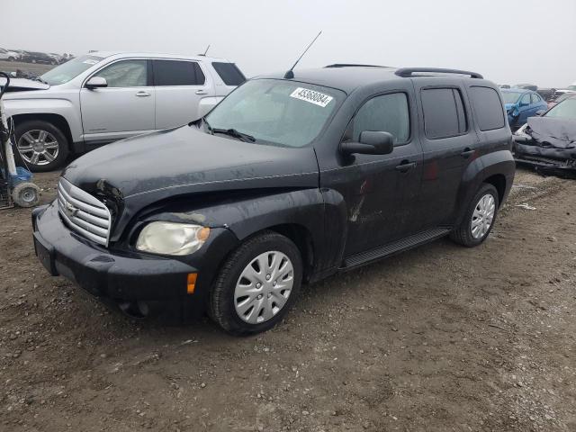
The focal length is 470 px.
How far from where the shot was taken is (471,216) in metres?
4.82

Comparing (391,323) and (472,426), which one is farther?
(391,323)

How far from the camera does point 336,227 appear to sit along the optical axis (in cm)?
338

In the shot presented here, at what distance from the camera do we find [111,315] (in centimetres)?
329

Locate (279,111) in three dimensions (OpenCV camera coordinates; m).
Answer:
(-0.07, -0.84, 3.73)

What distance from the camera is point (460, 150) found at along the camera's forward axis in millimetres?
4348

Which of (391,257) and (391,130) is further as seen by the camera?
(391,257)

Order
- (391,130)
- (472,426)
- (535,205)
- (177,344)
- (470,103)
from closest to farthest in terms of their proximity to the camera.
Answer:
(472,426), (177,344), (391,130), (470,103), (535,205)

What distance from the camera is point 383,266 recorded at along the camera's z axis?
14.7 feet

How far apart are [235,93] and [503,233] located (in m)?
3.62

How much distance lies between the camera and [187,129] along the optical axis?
3.95 m

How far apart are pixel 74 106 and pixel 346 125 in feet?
16.5

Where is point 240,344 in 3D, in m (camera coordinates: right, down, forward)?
(-0.31, 0.85, 3.10)

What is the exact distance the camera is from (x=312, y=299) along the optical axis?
3764 mm

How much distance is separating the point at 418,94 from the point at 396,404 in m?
2.54

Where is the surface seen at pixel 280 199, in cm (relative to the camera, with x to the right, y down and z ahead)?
(-5, -11, 305)

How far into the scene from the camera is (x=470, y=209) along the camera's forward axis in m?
4.78

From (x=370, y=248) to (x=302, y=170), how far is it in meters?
1.07

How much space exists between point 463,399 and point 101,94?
6.45 m

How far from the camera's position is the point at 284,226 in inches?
127

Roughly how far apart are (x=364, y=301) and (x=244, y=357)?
123cm

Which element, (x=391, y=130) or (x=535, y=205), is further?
(x=535, y=205)

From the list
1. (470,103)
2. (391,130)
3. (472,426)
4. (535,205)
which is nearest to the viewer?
(472,426)
